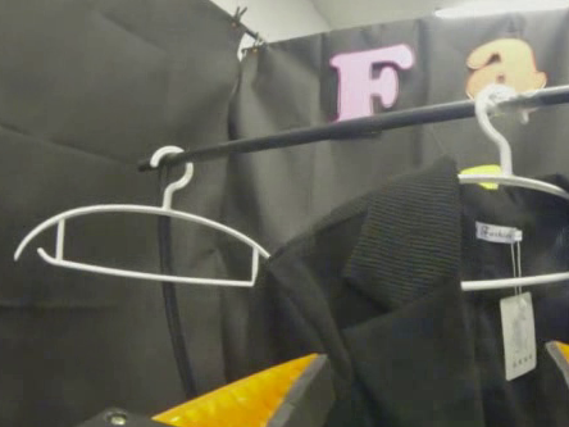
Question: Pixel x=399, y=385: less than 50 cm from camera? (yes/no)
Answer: yes

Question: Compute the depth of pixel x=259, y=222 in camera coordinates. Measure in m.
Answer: That's 1.228 m.

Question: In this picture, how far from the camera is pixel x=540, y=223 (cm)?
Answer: That's 34.9 cm.

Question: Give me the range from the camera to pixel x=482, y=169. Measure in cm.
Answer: Pixel x=482, y=169 sits about 91.6 cm away.

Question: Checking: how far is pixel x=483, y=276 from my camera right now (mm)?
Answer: 323 mm or so.

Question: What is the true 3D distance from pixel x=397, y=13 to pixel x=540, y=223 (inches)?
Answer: roughly 112.7 in

